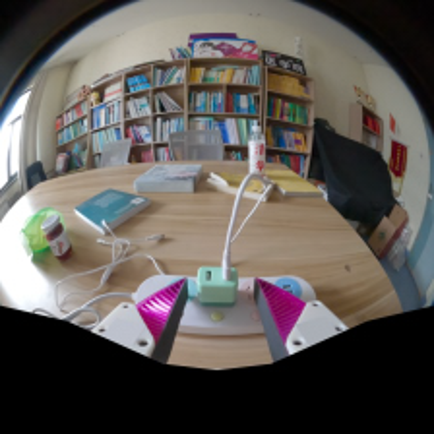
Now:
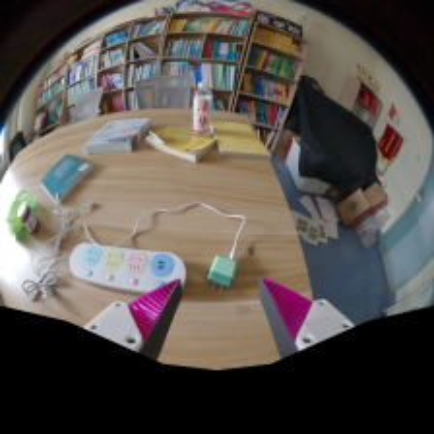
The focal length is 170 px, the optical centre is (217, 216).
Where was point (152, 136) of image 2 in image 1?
[213, 178]
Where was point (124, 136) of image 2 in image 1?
[184, 176]
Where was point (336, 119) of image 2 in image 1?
[352, 155]
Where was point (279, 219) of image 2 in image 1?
[354, 240]
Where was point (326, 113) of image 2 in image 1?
[343, 152]
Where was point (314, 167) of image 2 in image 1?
[343, 209]
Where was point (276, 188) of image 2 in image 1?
[339, 218]
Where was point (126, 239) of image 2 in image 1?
hidden
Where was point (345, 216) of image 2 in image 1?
[377, 247]
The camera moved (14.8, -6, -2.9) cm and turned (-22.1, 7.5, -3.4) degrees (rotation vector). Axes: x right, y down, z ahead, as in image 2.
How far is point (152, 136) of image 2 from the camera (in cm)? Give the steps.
Same point in image 1: (213, 178)
Lens distortion: too large to triangulate
Estimated depth ≈ 48.2 cm
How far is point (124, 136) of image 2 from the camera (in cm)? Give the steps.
Same point in image 1: (184, 176)
Lens distortion: too large to triangulate
Estimated depth ≈ 45.7 cm
